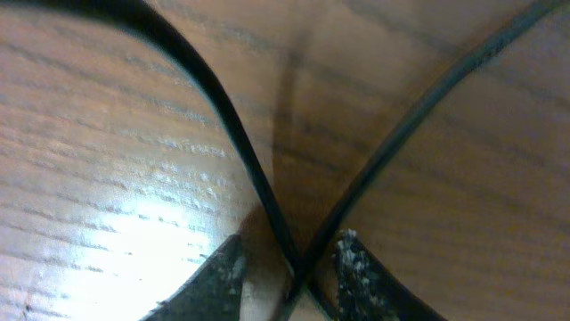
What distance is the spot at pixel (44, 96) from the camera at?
I'd say 9.4 cm.
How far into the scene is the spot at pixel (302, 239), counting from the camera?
Looks like 9.9 cm.
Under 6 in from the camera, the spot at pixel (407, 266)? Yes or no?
Yes.
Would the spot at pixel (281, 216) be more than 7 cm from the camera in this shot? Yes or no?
Yes.
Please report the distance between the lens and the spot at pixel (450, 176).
Maybe 9.8 cm.
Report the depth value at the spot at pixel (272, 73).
9.3 cm or so.
